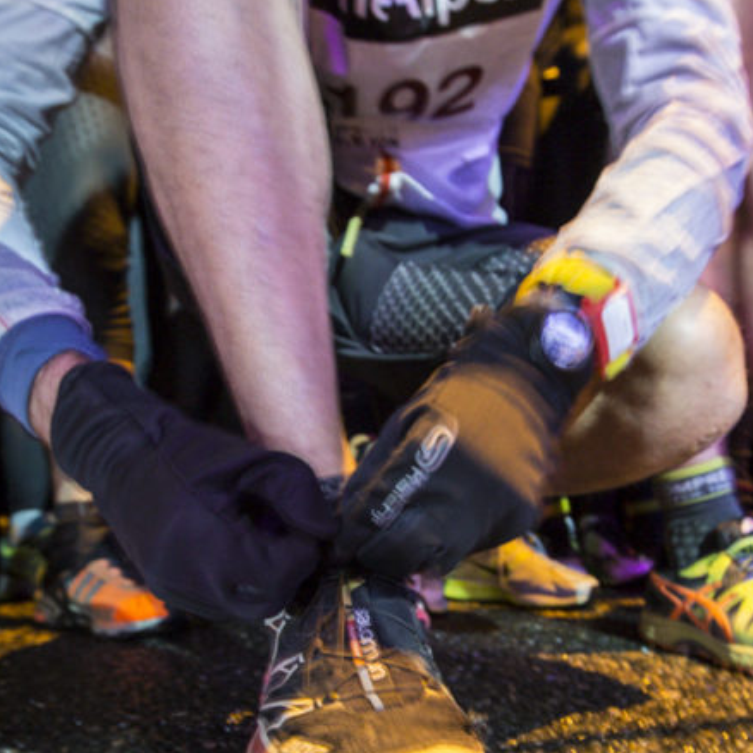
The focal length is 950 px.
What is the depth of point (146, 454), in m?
0.461
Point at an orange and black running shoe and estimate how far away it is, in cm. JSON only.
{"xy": [363, 740], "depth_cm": 43.1}
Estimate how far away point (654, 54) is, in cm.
69.1
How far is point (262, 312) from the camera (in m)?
0.590
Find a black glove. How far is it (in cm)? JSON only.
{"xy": [189, 499], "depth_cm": 43.6}
